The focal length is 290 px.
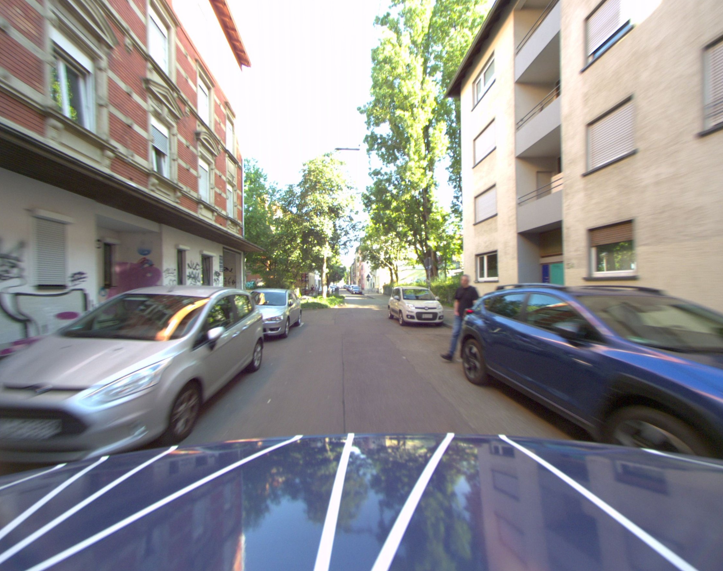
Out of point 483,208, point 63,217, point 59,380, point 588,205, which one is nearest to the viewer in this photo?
point 59,380

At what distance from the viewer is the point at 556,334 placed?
12.1 ft

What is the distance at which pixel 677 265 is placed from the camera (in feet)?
19.4

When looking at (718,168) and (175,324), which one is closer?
(175,324)

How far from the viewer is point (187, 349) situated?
3224 millimetres

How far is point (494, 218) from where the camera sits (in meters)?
12.5

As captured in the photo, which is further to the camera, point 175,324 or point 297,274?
point 297,274

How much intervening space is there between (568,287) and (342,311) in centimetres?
1232

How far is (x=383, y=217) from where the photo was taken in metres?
28.6

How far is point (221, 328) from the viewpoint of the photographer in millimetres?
4230

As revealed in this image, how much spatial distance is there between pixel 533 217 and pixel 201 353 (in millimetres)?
10648

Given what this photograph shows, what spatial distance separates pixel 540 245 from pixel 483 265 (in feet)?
14.6

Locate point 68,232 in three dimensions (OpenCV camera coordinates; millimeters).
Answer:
(-6003, -1092, 5805)

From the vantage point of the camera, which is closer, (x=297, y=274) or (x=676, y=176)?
(x=676, y=176)

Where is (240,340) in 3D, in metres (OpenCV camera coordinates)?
(-1.91, 0.87, 4.57)

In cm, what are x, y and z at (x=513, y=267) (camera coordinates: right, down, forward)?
(566, -67, 1125)

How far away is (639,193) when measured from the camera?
6.59m

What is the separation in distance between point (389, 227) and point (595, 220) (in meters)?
20.4

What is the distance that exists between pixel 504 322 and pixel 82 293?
27.2ft

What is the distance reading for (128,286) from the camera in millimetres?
8637

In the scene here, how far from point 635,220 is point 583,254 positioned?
60.5 inches

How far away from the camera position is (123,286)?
8.60 meters

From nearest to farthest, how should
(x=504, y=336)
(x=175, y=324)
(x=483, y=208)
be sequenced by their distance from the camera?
(x=504, y=336) < (x=175, y=324) < (x=483, y=208)
